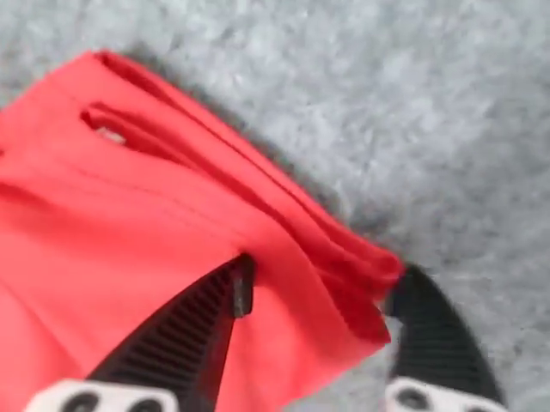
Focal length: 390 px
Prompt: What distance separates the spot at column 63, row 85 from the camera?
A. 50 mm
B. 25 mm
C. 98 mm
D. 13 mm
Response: C. 98 mm

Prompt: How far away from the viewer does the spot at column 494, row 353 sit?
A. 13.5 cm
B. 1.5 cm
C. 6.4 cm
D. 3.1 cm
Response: A. 13.5 cm

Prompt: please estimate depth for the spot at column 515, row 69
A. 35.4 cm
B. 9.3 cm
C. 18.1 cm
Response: B. 9.3 cm

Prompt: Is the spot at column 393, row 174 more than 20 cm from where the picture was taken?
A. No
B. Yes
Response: A. No

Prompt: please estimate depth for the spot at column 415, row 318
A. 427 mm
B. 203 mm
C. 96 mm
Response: C. 96 mm

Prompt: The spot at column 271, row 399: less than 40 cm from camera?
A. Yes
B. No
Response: A. Yes

